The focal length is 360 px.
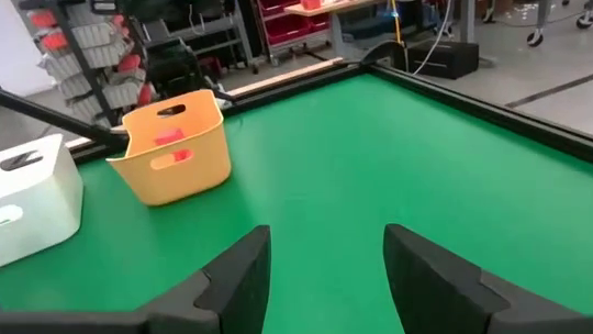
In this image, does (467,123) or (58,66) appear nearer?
(467,123)

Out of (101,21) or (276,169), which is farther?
(101,21)

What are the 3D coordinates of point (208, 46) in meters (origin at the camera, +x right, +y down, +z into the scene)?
(-0.896, -1.215, 3.616)

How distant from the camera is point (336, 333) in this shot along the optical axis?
24.2 centimetres

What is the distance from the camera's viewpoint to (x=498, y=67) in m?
2.715

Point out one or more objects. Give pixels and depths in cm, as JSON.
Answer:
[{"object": "white tray", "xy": [10, 199], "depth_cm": 36.9}, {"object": "orange tray", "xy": [175, 143], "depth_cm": 38.9}]

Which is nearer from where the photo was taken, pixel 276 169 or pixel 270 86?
pixel 276 169

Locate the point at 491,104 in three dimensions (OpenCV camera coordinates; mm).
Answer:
(241, -77, 444)

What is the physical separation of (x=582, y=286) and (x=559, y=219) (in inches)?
2.73

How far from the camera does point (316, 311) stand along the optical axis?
0.854 feet

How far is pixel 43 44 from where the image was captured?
6.798 feet

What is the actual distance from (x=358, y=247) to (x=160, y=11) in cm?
36.7

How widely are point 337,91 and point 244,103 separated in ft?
0.564

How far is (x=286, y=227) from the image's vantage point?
1.152 feet

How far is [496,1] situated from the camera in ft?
11.632

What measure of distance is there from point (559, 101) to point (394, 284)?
8.320 ft

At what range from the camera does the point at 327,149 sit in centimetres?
47.0

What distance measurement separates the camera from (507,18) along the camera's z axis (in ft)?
11.641
